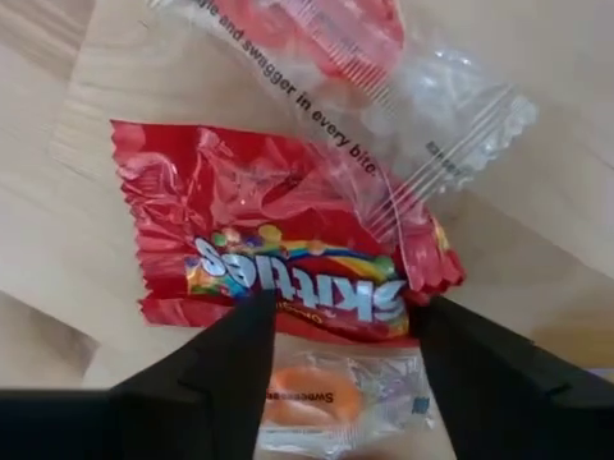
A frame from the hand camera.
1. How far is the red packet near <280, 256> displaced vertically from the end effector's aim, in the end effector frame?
1.8 cm up
